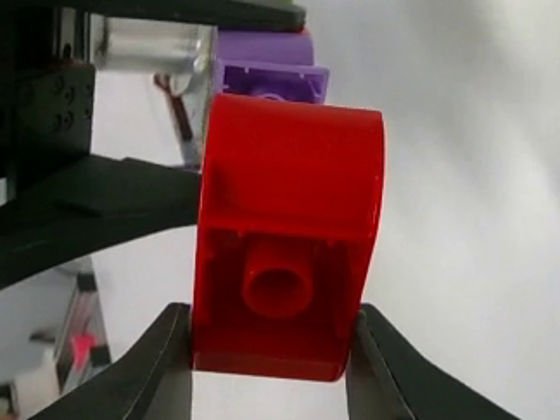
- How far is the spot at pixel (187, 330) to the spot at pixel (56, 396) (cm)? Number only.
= 105.5
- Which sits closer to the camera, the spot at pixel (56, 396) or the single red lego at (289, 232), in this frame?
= single red lego at (289, 232)
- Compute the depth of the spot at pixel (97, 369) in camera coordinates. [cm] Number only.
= 85.5
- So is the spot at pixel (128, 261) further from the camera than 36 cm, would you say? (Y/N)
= Y
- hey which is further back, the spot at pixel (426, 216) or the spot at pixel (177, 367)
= spot at pixel (426, 216)
